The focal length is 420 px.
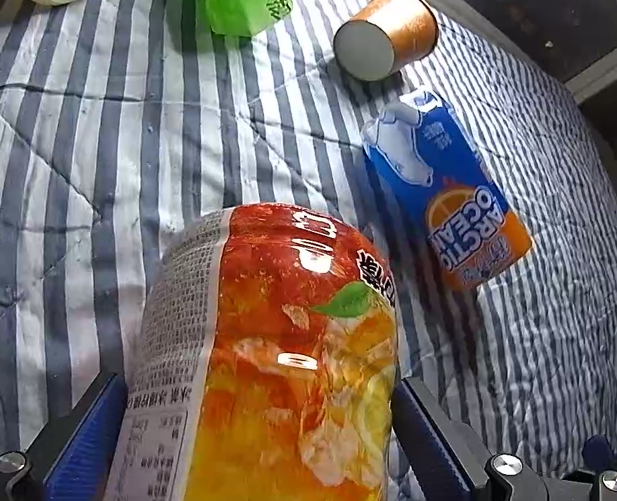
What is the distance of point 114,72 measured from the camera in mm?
197

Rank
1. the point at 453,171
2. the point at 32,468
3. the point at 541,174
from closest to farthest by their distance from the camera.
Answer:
1. the point at 32,468
2. the point at 453,171
3. the point at 541,174

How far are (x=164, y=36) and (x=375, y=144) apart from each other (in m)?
0.15

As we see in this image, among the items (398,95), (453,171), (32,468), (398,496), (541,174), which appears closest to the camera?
(32,468)

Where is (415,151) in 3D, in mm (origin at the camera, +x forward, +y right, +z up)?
(246, 67, 61)

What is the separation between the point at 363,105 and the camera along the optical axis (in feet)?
1.03

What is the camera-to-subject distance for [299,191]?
239mm

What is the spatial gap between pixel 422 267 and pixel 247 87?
0.17m

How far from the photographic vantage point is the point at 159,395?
3.72 inches

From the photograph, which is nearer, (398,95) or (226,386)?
(226,386)

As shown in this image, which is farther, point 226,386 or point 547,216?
point 547,216

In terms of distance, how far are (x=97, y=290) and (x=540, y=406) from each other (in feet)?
1.18

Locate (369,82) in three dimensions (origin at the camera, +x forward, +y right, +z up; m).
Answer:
(0.335, 0.055, 0.144)

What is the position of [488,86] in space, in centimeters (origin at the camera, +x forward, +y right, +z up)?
(52.4, 26.4, 23.4)

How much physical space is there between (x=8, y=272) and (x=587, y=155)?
87.2cm

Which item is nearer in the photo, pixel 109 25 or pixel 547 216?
pixel 109 25

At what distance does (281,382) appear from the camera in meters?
0.09

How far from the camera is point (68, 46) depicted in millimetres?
186

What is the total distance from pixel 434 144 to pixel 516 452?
0.24m

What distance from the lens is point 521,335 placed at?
1.090 ft

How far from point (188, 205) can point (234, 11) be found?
0.477 ft

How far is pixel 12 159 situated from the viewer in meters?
0.15

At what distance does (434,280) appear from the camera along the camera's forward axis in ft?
0.92
